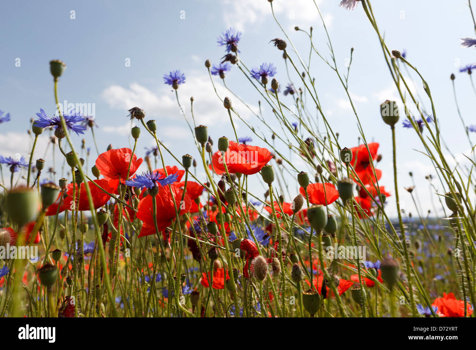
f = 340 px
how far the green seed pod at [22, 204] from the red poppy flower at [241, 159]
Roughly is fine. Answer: Roughly 0.22 m.
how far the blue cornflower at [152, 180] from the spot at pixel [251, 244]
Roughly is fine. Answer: Roughly 0.10 m.
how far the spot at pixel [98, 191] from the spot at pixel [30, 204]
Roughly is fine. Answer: Roughly 0.18 m.
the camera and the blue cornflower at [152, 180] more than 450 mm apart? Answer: no
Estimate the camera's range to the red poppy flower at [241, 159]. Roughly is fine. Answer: 0.35 m from the camera.
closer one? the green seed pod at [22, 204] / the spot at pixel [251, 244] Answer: Looks like the green seed pod at [22, 204].
